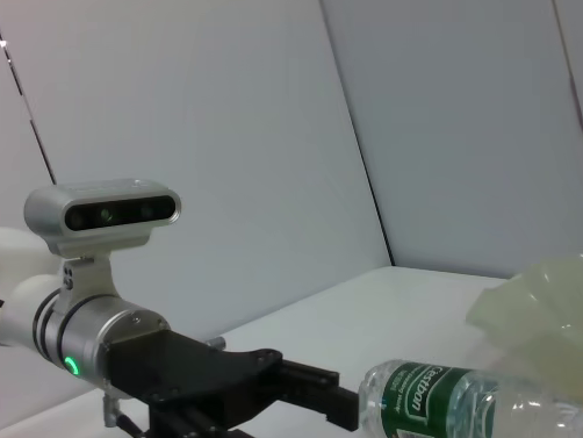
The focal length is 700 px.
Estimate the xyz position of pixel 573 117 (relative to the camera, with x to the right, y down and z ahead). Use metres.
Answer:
(0.251, -0.090, 0.634)

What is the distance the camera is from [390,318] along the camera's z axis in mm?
766

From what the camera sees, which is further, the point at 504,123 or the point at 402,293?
the point at 402,293

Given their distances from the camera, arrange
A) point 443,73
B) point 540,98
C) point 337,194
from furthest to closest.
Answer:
point 337,194, point 443,73, point 540,98

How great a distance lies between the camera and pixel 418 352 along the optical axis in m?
0.649

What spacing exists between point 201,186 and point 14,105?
234 millimetres

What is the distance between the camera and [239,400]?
1.194ft

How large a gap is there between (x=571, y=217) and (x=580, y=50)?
0.160 m

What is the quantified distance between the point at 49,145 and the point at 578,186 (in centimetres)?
56.6

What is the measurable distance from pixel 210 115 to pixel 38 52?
0.211 m

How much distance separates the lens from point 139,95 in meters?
0.852

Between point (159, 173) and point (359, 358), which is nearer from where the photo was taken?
point (359, 358)

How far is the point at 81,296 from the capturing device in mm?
447

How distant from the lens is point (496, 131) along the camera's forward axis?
72.8 centimetres

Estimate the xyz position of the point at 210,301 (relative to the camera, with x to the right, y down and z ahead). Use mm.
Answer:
(-103, 105, 895)

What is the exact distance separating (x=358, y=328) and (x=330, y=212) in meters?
0.235

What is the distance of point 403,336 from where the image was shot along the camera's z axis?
0.702 m

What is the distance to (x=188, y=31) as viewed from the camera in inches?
34.51

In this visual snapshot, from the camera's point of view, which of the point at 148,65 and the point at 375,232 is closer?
the point at 148,65

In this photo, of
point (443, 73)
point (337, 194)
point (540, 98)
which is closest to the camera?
point (540, 98)

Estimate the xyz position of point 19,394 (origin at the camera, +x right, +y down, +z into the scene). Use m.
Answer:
(-0.308, 0.199, 0.799)

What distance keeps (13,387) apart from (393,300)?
44.5 cm

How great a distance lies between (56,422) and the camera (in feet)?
2.487
